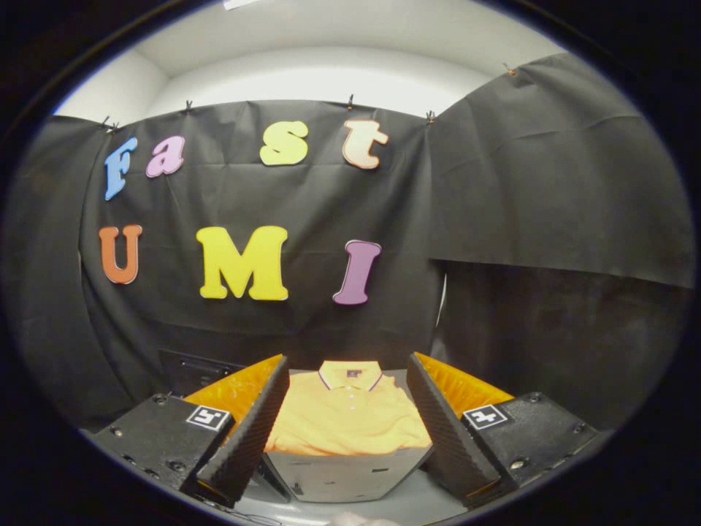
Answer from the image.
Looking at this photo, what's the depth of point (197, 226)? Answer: 759mm
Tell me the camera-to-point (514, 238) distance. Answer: 500mm
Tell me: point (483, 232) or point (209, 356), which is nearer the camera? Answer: point (483, 232)
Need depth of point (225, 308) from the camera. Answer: 817mm
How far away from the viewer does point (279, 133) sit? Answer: 783mm
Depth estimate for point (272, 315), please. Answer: 858mm
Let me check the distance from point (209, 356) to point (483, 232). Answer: 1198mm
